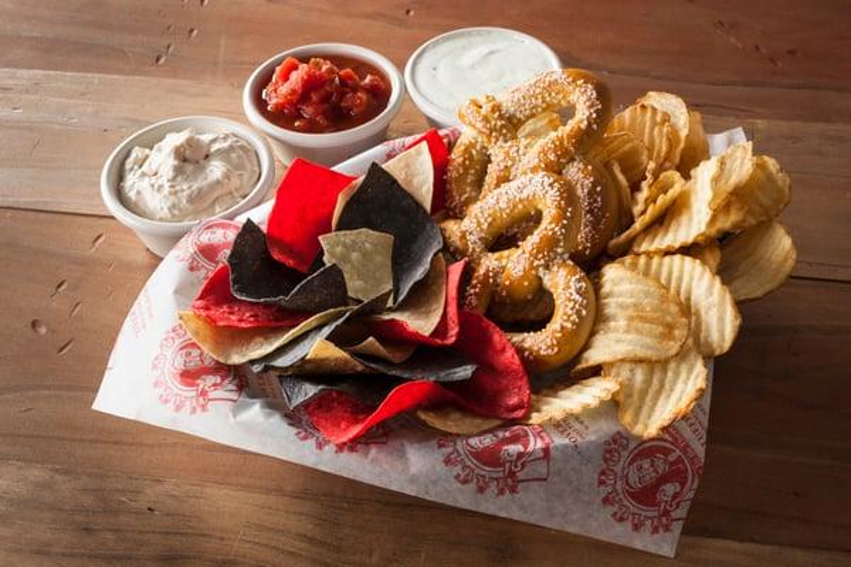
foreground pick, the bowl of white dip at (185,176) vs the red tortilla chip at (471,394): the red tortilla chip
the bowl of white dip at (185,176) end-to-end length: 4 inches
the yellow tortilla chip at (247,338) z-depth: 24 inches
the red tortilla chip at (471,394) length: 4 inches
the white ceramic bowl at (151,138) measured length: 3 inches
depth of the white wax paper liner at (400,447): 23 inches
